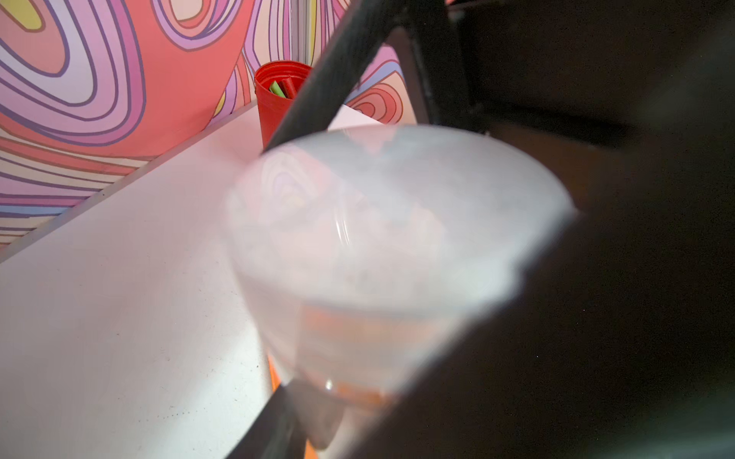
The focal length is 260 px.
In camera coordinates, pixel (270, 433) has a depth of 2.4 inches.
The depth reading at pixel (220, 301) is 12.8 inches.
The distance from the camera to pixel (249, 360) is 11.6 inches.
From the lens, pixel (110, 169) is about 15.7 inches away.
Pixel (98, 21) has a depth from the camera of 12.7 inches.
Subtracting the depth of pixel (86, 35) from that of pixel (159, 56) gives 3.1 inches.
